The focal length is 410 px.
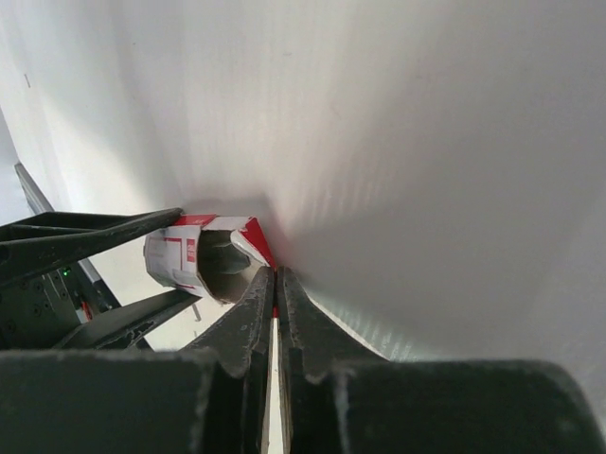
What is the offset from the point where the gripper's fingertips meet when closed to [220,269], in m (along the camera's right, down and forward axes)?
(-0.025, 0.000, 0.020)

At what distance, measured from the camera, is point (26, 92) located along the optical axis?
1.322 ft

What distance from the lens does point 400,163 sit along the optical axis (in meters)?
0.097

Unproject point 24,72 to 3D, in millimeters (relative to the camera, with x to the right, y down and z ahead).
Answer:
(-268, -149, 373)

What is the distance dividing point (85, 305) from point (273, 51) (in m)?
0.512

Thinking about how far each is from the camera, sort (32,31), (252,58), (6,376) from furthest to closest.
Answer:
(32,31) > (252,58) > (6,376)

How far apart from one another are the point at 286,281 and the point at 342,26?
7.1 cm

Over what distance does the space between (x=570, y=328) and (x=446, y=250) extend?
2.8 cm

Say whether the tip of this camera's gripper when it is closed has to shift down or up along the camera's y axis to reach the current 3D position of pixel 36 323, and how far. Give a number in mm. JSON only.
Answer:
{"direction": "down", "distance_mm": 29}

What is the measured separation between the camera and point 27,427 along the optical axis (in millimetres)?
29

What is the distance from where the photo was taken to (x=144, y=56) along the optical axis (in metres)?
0.174

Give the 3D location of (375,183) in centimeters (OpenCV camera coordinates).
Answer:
(1.8, -1.1, 10.5)

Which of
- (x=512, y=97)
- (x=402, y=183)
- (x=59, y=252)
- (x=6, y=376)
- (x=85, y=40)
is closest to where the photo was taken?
(x=6, y=376)

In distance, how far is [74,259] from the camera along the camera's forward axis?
0.168 m

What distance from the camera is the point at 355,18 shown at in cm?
9.2

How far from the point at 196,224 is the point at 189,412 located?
0.465 feet

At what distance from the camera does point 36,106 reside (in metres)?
0.385

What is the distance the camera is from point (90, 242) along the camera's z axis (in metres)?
0.170

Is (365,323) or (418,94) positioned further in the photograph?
(365,323)

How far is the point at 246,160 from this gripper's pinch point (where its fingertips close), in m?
0.043

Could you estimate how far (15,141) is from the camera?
23.31 inches

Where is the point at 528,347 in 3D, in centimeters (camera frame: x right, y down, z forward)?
(4.9, 2.6, 9.0)

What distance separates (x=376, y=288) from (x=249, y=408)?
7.6cm

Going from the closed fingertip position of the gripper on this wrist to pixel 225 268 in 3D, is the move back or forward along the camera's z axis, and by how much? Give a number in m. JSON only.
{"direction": "forward", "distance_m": 0.020}

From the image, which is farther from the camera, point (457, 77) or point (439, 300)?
point (439, 300)
